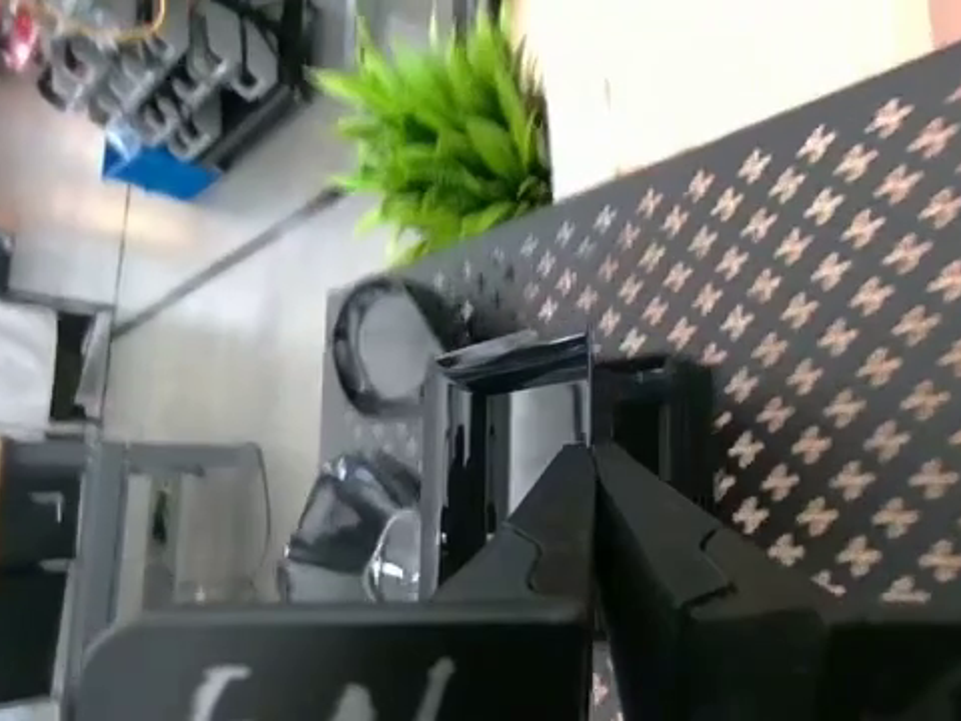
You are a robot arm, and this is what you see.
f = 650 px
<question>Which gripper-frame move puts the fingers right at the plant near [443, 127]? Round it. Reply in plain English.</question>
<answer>The arm brings its fingertips to the plant near [443, 127] by translating the gripper 2in to the left, 2in up and 8in forward.</answer>
